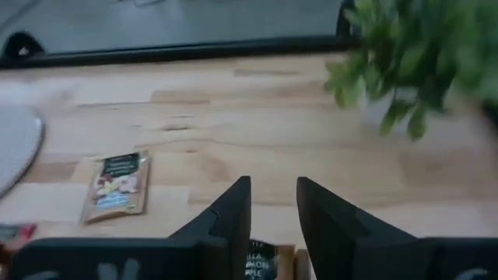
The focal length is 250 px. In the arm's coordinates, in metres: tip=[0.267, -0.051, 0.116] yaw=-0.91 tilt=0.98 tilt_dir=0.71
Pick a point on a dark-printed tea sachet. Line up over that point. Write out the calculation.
Dark-printed tea sachet: at (257, 261)
Spot straight below the gripper: (273, 253)
Error right in the picture ≈ -0.011 m
Error up in the picture ≈ -0.018 m
Picture right, in the arm's axes = (cos(yaw), sin(yaw)) = (cos(-0.91), sin(-0.91)) = (0.614, -0.790)
Picture up, in the arm's axes = (-sin(yaw), cos(yaw)) = (0.790, 0.614)
Move = error right × picture right + error up × picture up = -0.011 × (0.614, -0.790) + (-0.018) × (0.790, 0.614) = (-0.021, -0.002) m
Target = tip + move = (0.267, -0.051) + (-0.021, -0.002) = (0.246, -0.053) m
Length of the move = √((-0.021)² + (-0.002)²) = 0.021 m
Lined up already (within 0.02 m)? 0.021 ≥ 0.02, so no
